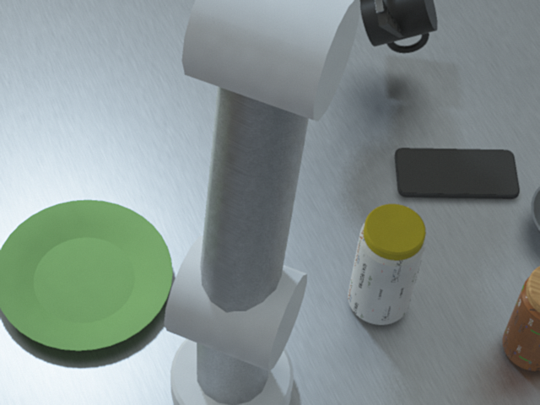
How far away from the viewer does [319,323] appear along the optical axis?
1451 mm

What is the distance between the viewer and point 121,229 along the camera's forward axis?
1498 mm

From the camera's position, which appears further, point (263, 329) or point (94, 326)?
point (94, 326)

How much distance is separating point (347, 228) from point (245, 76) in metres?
0.583

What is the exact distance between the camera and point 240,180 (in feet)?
3.512

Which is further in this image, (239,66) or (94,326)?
(94,326)

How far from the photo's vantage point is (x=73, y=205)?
1505 mm

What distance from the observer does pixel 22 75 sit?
164.0 centimetres

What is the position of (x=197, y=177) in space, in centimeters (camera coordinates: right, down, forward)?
(-8.8, -3.0, 156.1)

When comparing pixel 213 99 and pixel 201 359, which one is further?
pixel 213 99

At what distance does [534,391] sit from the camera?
141.6 centimetres

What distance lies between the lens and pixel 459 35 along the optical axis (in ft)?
5.645

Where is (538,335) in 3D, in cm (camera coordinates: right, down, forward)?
(28.6, 14.1, 136.4)

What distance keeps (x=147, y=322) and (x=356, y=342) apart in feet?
0.772

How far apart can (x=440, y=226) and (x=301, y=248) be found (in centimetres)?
17.1

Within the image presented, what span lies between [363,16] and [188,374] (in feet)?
1.677

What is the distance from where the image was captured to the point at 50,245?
148.6cm
